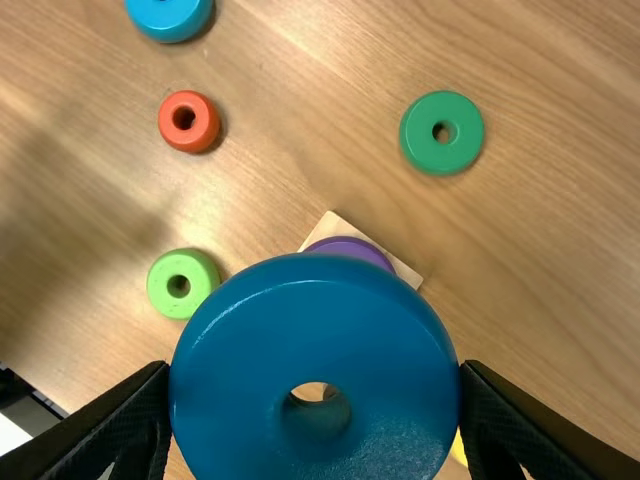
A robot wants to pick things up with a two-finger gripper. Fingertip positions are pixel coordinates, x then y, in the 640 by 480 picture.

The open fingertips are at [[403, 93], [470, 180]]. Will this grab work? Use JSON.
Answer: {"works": true}

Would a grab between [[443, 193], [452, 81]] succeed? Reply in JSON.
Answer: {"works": true}

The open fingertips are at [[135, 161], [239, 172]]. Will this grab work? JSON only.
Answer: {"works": false, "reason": "misses"}

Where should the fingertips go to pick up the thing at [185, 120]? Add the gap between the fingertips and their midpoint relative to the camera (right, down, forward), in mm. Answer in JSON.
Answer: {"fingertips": [[170, 161], [216, 87]], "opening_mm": 65, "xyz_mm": [-90, -87, 289]}

